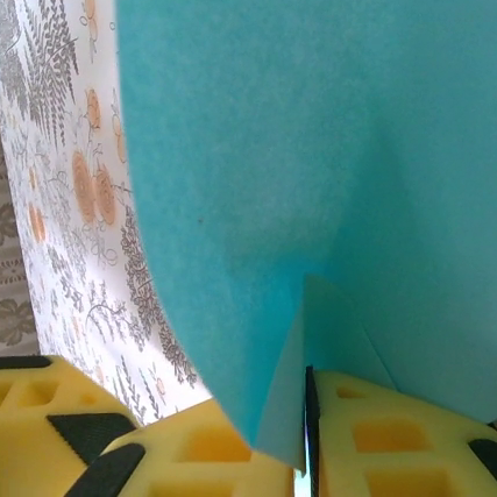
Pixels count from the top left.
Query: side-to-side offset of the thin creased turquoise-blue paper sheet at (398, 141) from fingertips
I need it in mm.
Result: Right: 14 millimetres
